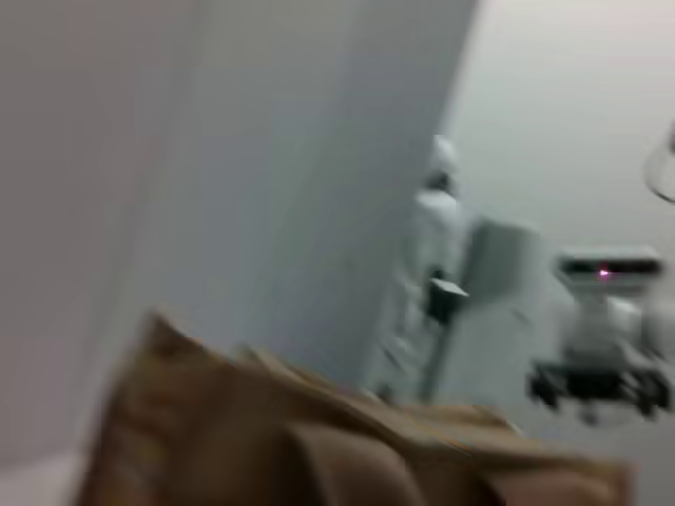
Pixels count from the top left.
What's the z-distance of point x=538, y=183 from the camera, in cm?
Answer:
Depth: 322.4 cm.
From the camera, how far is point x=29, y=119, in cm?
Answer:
The camera is 55.5 cm from point x=29, y=119.
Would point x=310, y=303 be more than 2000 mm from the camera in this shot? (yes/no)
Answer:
no
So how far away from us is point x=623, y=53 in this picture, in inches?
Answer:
Estimated at 125.1 in.
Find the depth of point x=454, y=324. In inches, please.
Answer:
About 91.8 in.
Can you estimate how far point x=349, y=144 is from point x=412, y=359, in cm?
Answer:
Roughly 148.0 cm in a straight line.
